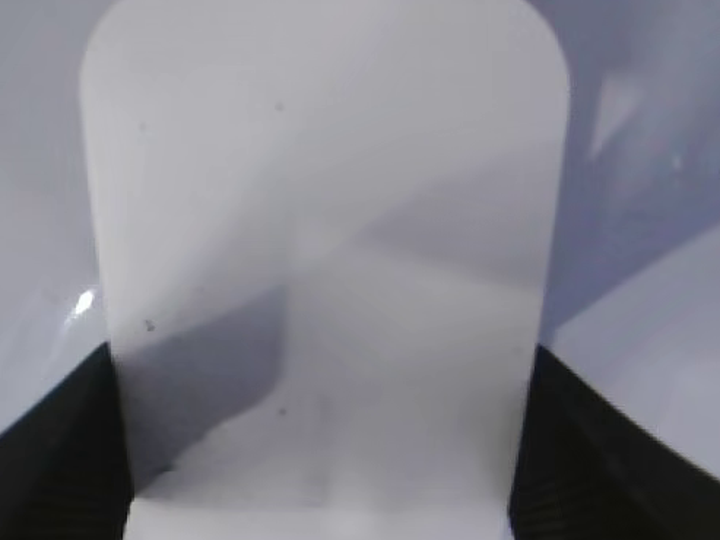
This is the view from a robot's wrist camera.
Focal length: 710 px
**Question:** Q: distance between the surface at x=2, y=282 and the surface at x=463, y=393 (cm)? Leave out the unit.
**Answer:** 9.2

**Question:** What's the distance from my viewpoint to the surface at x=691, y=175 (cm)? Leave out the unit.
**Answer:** 13.7

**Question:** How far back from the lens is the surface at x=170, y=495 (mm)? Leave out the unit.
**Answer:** 115

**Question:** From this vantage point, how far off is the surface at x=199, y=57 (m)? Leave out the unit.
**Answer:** 0.089

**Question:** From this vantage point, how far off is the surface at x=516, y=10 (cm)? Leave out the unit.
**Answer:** 9.1

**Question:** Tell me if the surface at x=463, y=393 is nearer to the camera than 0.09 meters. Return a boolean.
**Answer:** False

